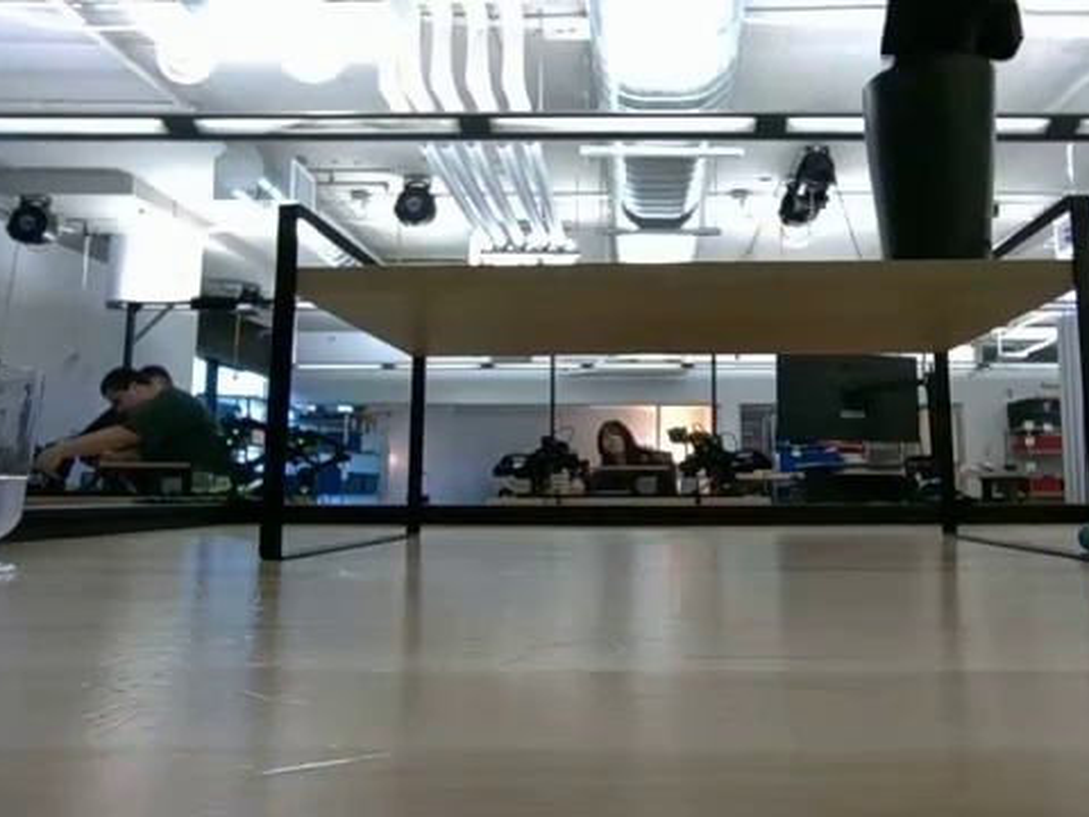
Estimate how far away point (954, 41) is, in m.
0.531
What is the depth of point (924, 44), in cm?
45.1
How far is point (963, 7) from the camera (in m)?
0.450
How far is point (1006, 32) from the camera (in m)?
0.490
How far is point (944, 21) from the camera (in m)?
0.450
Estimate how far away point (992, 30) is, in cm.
51.6
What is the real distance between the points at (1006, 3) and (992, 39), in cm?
3.6
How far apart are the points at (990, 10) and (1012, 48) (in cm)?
4.8
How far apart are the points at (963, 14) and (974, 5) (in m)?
0.009
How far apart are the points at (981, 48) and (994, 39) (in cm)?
1.1
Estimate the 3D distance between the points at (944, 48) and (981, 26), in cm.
2.8
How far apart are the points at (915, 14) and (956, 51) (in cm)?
11.6
